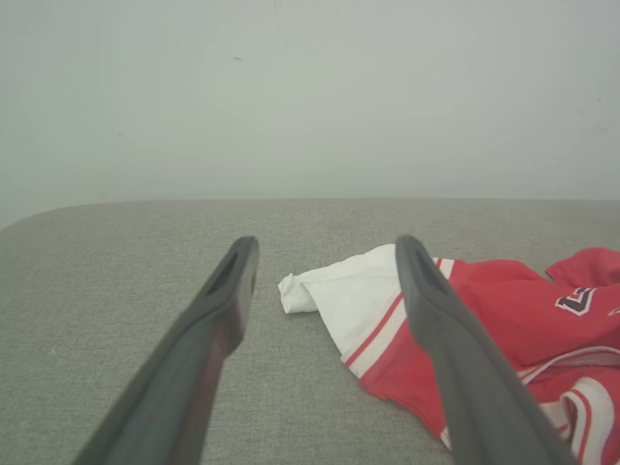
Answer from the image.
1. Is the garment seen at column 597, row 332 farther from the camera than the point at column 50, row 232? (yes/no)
No.
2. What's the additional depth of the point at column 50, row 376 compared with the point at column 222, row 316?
165 mm.
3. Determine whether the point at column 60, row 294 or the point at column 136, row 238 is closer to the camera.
The point at column 60, row 294.
